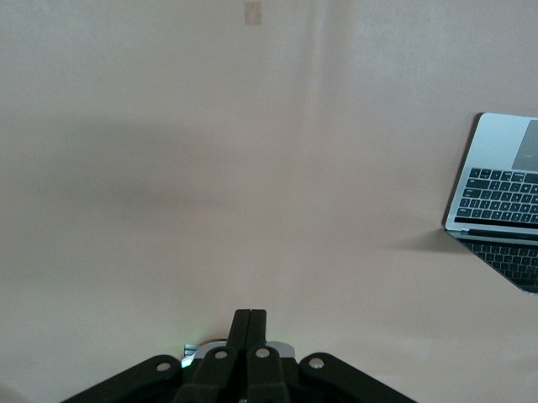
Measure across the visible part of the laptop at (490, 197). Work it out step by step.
Physical size ≈ 24.6 cm
Edge pixels: (490, 113), (490, 266)
Size in the image = 266 - 113 = 153 px
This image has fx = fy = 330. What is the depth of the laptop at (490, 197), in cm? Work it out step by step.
Distance from the camera = focal length × physical size / size in the image = 330 × 24.6 / 153 = 53.1 cm
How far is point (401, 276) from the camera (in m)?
0.64
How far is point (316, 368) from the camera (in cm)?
10.7
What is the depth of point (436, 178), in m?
0.57
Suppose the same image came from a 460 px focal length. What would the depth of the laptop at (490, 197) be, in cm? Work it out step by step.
Distance from the camera = focal length × physical size / size in the image = 460 × 24.6 / 153 = 74.0 cm
